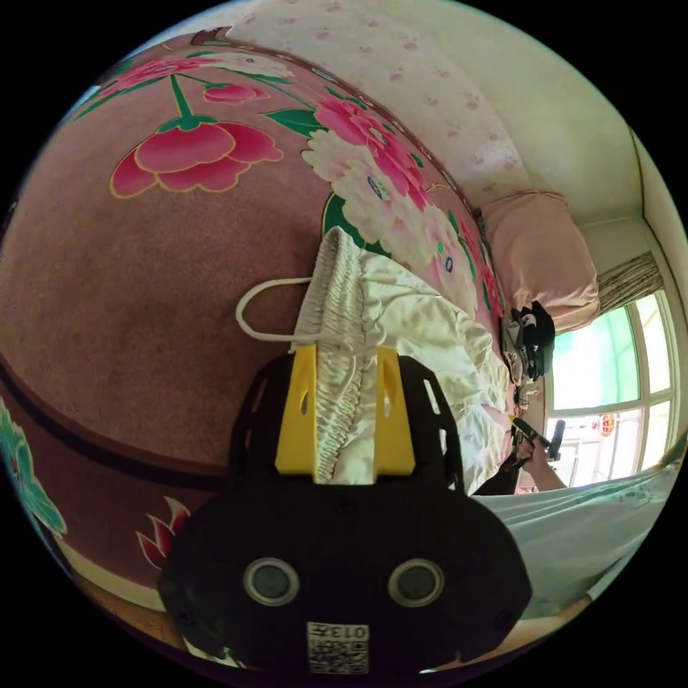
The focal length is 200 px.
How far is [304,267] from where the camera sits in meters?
0.226

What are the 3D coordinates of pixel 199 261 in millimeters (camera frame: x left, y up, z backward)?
(140, 83, -151)

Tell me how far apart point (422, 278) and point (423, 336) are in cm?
16.3

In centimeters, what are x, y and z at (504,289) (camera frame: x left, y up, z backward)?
(-118.1, 45.4, -120.4)

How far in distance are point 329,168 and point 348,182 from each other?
0.155 feet

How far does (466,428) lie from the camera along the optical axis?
43.5 centimetres

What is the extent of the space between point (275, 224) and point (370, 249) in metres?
0.164

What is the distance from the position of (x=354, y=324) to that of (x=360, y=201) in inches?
10.76

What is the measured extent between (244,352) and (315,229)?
19.0 centimetres

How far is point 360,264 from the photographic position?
0.260 m

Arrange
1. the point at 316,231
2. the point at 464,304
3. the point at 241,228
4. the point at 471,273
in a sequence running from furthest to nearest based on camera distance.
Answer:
the point at 471,273 → the point at 464,304 → the point at 316,231 → the point at 241,228

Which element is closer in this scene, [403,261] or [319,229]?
[319,229]

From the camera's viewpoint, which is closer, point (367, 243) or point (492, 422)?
point (367, 243)

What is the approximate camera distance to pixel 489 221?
1240 millimetres

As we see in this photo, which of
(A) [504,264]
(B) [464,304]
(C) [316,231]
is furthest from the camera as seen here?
(A) [504,264]

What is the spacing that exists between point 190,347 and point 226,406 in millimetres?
59

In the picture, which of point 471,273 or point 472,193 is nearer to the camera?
point 471,273

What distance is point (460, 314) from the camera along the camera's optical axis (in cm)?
47.2

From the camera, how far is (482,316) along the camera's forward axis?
73.9 cm

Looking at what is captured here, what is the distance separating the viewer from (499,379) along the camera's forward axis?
29.02 inches

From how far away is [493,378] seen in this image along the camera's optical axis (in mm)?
657

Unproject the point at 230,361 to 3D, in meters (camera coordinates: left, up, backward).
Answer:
(0.103, -0.010, -0.161)

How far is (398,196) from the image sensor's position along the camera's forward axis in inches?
17.28
